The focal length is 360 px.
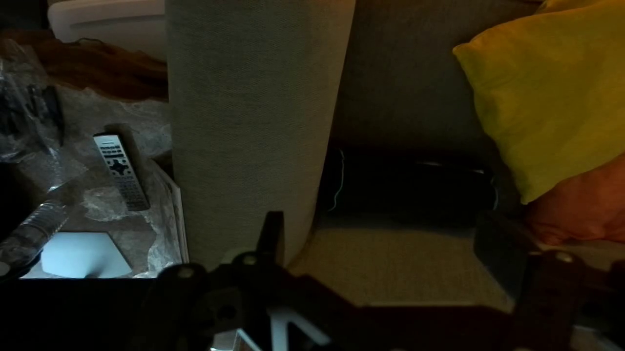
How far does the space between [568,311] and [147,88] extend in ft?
2.675

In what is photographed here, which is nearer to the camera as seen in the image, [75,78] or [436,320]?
[436,320]

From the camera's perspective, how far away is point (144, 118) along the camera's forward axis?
0.721 m

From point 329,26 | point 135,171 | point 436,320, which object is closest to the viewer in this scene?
point 436,320

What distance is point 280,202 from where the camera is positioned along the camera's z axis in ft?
2.256

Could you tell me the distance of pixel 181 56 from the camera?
55.1 centimetres

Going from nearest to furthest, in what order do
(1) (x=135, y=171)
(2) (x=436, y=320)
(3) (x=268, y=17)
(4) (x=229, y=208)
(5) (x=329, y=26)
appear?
(2) (x=436, y=320) → (3) (x=268, y=17) → (5) (x=329, y=26) → (4) (x=229, y=208) → (1) (x=135, y=171)

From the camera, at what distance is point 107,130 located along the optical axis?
0.733 metres

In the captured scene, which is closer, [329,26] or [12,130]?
[329,26]

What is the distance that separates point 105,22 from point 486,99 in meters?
1.001

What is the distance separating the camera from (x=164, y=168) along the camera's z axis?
74.6cm

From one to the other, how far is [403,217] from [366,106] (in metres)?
0.287

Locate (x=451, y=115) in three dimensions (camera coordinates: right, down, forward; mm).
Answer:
(326, -149, 856)

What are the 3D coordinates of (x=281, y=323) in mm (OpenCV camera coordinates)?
(-9, 39, 95)

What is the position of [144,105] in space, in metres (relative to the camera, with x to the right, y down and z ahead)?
(-0.337, -0.143, 0.706)

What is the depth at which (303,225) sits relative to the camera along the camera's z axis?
0.808m

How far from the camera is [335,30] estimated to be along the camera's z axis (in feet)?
2.007

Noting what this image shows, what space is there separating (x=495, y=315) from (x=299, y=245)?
73.8 cm

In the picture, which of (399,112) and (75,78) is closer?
(75,78)

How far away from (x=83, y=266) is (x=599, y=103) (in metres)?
1.232

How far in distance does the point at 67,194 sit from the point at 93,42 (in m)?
0.359

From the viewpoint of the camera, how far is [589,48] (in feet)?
2.247

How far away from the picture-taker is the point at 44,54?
0.708 metres
